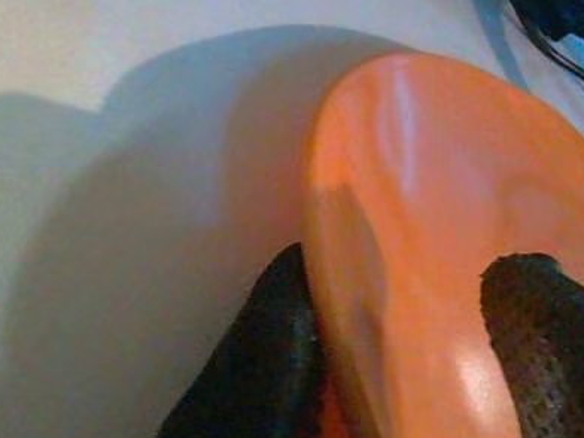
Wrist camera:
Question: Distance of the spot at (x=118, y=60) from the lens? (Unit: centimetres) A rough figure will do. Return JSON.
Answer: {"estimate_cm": 12}

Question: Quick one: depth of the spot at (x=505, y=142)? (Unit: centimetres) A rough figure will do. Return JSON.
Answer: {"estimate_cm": 20}

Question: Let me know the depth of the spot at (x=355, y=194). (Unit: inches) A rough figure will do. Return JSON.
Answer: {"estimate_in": 5}

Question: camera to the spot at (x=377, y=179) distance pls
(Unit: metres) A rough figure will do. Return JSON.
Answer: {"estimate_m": 0.14}

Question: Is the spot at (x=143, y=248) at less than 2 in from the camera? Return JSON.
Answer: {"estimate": false}

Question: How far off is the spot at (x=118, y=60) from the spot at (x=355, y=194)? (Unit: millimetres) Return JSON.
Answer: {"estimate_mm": 55}

